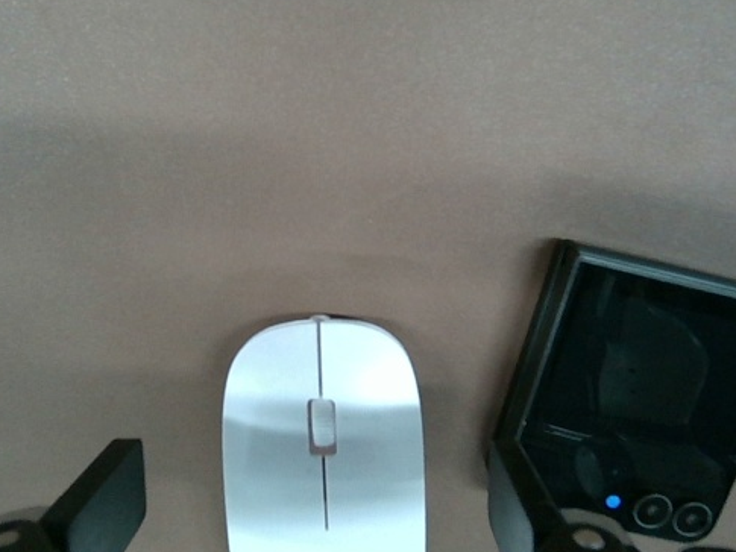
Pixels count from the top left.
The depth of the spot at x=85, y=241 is 16.6 cm.
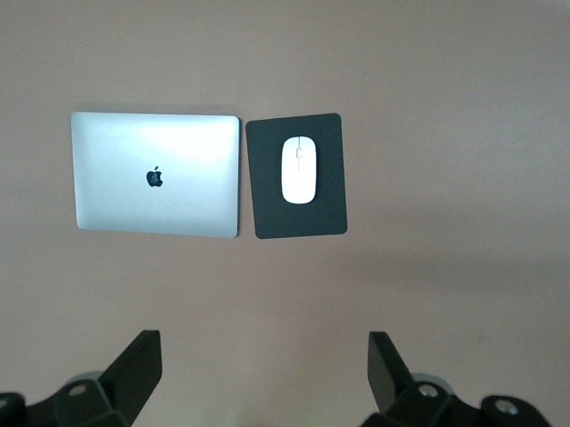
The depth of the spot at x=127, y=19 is 60.2 cm.
